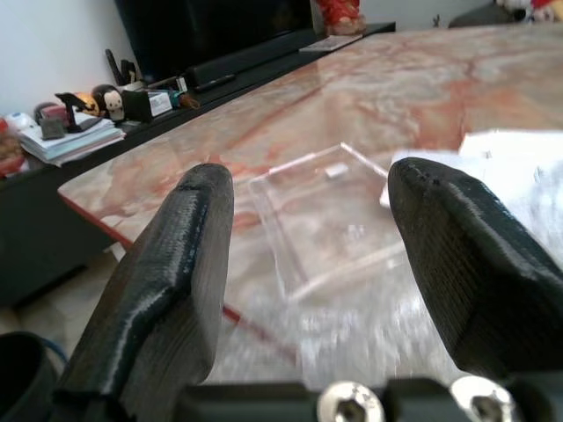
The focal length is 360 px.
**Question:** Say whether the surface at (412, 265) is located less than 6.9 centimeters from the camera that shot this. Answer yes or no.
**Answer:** no

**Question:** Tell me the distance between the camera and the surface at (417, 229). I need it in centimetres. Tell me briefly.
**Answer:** 8.0 centimeters, roughly.

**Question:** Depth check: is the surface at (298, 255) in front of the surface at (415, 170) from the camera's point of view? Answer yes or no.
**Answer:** no

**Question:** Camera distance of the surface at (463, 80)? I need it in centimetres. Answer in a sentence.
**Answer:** Its depth is about 50.8 centimeters.

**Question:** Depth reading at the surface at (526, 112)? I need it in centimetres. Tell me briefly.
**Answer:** Around 38.6 centimeters.

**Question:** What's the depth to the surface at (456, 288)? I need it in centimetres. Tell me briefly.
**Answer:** 6.6 centimeters or so.

